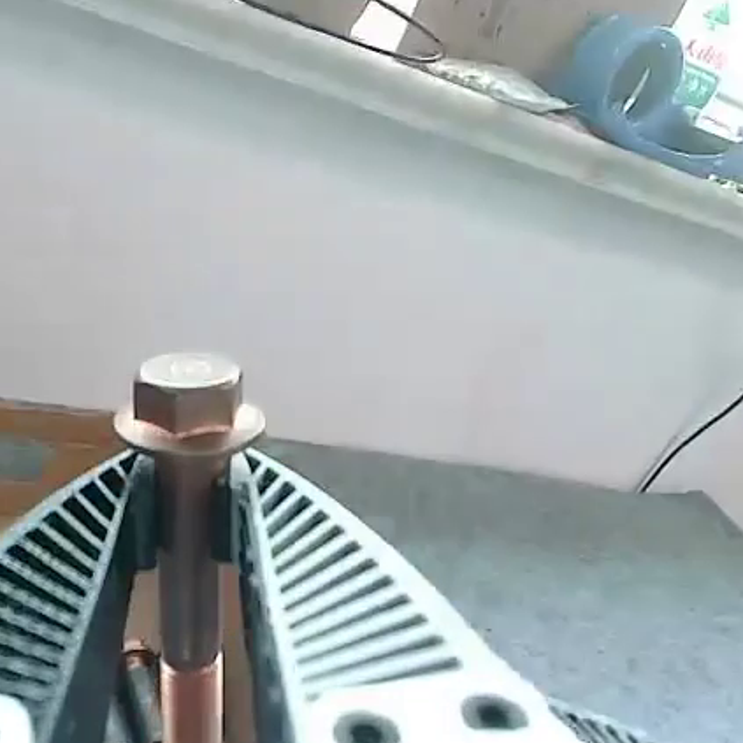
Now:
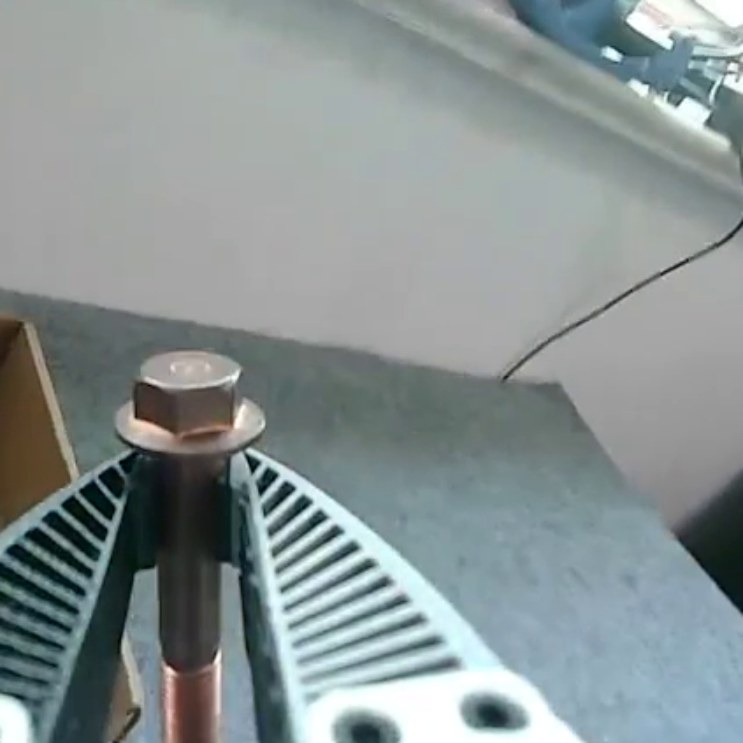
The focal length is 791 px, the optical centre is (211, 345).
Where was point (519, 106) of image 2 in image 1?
[604, 211]
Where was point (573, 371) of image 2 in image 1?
[711, 481]
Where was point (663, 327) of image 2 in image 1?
out of view
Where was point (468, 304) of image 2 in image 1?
[589, 409]
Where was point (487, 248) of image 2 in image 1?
[599, 350]
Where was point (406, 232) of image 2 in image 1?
[515, 339]
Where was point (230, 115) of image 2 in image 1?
[337, 242]
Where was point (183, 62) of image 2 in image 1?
[292, 201]
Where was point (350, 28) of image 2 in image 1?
[436, 158]
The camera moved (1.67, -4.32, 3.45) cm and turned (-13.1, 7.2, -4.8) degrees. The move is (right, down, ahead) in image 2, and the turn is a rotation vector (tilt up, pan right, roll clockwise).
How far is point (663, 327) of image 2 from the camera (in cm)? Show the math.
Same point in image 1: out of view, so can't triangulate
Depth ≈ 72.4 cm
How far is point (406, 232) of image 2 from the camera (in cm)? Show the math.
Same point in image 1: (515, 339)
Lens distortion: small
Without the rotation = (515, 339) rotated by (13.1, -7.2, 4.8) degrees = (418, 180)
Parallax in y = 180 - 232 = -52 px
Pixels from centre = 180 - 345 = -165 px
Depth = (focal length · move down - pixels from centre · move ahead) / parallax = (791 · (-4.32) - (-165) · 3.45) / (-52) = (-3417.12 - (-569.25)) / (-52) = -2847.87 / (-52) = 54.8 cm
